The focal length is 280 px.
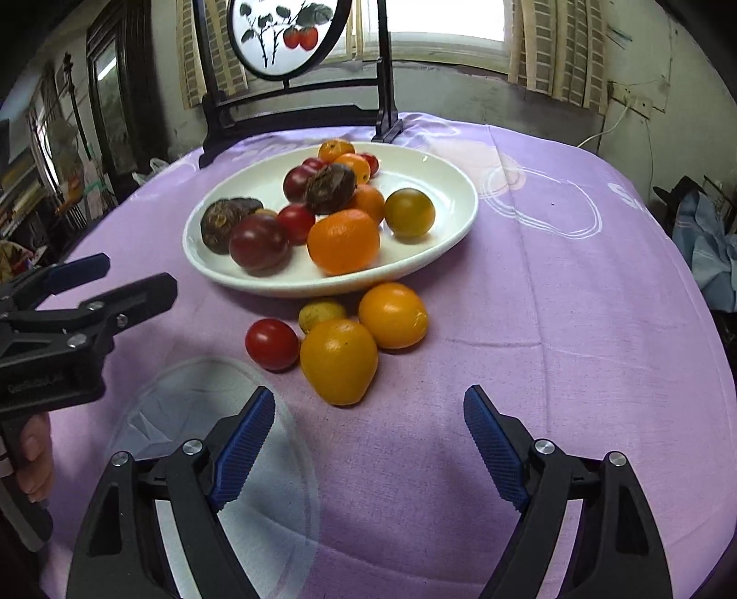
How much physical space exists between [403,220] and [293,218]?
80 millimetres

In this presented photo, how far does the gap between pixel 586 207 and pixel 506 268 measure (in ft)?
0.590

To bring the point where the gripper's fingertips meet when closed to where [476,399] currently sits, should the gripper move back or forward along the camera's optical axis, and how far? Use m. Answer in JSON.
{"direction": "back", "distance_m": 0.026}

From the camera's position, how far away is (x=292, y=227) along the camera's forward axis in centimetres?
19.6

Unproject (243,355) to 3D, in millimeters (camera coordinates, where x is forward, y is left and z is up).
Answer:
(160, 77, -25)

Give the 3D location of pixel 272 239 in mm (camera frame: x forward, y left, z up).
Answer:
(174, 64, 49)

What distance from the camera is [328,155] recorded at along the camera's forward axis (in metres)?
0.277

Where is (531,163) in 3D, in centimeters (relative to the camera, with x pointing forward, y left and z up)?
(30.7, -22.3, 20.8)

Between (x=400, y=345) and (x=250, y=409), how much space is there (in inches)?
3.27

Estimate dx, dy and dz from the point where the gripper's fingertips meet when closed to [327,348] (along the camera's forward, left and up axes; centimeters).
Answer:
(-0.2, 2.0, 2.1)

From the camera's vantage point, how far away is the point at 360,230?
0.161m

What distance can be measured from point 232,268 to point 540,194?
31.7 cm

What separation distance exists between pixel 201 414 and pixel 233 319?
0.069m

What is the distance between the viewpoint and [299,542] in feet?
0.312

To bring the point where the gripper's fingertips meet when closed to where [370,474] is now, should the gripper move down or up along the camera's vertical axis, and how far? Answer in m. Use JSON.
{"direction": "down", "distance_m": 0.038}

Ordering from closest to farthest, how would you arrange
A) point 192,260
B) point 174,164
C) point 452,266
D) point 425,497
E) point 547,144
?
point 425,497 < point 192,260 < point 452,266 < point 547,144 < point 174,164

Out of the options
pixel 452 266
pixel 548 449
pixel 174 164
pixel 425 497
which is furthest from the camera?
pixel 174 164

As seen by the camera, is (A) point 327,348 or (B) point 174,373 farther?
(B) point 174,373

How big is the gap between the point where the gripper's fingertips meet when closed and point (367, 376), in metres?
0.008

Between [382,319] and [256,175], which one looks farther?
[256,175]

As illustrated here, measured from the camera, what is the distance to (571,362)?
0.463 feet

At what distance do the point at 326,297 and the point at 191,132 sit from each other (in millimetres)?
1580

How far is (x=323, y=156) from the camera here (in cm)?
28.0

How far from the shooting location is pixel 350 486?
11.3 cm

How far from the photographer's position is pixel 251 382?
0.149 meters

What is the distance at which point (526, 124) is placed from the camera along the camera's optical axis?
72.3cm

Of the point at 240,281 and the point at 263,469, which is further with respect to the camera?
the point at 240,281
